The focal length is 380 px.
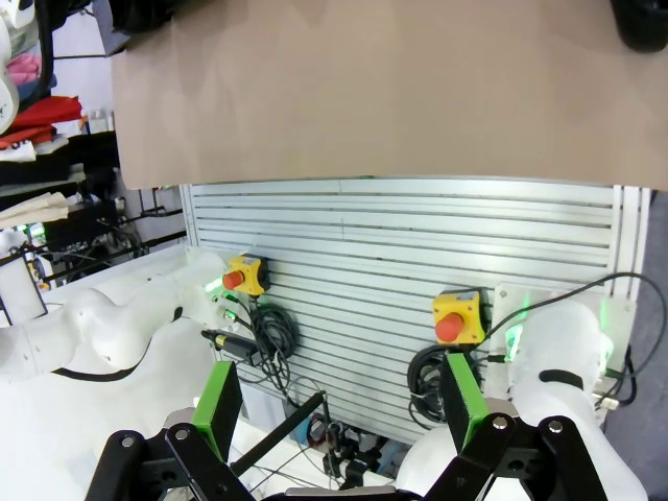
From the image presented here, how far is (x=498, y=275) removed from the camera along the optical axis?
22.69 inches

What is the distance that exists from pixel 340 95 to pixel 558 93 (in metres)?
0.285

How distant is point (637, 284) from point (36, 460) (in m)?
1.447

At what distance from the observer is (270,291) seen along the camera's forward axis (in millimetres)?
897

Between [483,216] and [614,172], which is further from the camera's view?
[483,216]

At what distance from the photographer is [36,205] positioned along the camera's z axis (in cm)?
139.3

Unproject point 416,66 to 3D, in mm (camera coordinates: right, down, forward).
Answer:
(103, -236, 420)

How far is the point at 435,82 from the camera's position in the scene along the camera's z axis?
414 mm

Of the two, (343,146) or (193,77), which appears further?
(193,77)

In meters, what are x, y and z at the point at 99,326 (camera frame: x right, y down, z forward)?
(-0.476, 0.139, 0.667)

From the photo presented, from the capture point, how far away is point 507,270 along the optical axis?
0.565 m

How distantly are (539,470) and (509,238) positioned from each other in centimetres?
51.3

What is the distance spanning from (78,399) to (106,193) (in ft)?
8.454

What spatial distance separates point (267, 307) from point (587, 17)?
33.19 inches

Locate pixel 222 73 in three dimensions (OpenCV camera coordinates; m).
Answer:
(-0.194, -0.324, 0.597)

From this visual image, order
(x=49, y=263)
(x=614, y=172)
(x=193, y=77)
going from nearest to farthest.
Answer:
(x=614, y=172), (x=193, y=77), (x=49, y=263)

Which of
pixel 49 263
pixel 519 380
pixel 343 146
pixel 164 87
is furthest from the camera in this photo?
pixel 49 263

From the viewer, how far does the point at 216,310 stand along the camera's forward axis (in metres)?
0.914

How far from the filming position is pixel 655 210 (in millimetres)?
908

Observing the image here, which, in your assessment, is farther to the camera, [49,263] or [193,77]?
[49,263]

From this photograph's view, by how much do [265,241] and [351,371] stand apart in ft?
1.149

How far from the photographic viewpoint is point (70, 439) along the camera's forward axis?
32.30 inches

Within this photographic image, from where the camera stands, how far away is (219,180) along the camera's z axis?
679 mm
